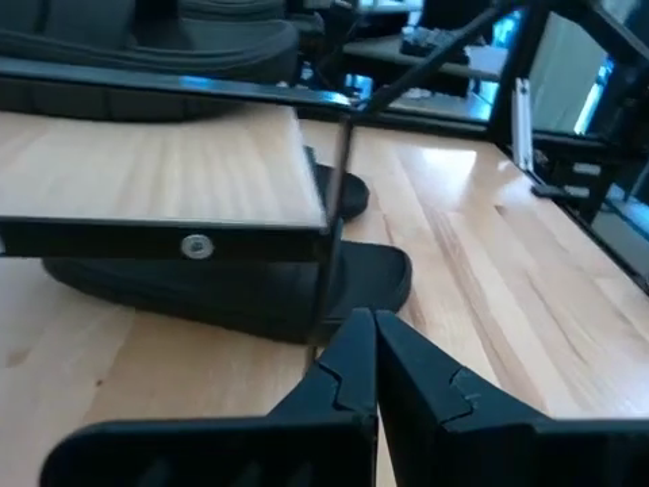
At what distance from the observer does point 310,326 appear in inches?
10.78

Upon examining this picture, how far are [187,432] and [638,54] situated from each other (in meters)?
0.804

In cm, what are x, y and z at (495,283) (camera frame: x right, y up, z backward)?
(14.7, -3.4, -37.2)

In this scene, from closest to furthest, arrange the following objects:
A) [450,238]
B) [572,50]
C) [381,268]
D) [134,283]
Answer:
1. [134,283]
2. [381,268]
3. [450,238]
4. [572,50]

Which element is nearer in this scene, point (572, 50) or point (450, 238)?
point (450, 238)

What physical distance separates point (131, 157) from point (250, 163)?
37 mm

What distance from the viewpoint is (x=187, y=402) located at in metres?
0.238

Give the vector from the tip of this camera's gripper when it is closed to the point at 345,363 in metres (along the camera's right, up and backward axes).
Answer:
(-0.009, 0.000, 0.034)

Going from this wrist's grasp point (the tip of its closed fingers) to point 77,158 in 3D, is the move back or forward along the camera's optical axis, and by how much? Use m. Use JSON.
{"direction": "forward", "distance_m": 0.024}

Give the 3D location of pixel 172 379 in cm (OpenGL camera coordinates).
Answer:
(-8.7, -7.8, -25.0)

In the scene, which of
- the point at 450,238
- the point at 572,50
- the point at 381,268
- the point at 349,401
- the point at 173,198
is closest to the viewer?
the point at 349,401

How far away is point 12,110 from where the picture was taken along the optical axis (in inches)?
6.13

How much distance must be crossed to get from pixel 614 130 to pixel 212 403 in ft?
2.660

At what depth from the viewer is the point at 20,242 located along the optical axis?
10.4cm

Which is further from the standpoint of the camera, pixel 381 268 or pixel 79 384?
pixel 381 268

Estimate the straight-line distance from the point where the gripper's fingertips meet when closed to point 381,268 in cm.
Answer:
22.2

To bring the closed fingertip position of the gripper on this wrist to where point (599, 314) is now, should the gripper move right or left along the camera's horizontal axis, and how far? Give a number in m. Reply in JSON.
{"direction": "right", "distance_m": 0.214}

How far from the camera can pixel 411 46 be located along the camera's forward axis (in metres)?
0.960

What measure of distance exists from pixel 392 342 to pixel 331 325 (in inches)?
7.80

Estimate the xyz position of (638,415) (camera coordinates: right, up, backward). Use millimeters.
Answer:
(197, -108, -266)

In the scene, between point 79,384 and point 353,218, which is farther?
point 353,218

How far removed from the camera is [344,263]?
33.0 cm

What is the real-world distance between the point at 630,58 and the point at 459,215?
41.8cm

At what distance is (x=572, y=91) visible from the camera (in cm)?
332.4

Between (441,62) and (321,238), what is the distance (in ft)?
2.167

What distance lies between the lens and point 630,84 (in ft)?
2.251

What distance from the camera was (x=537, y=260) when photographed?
16.34 inches
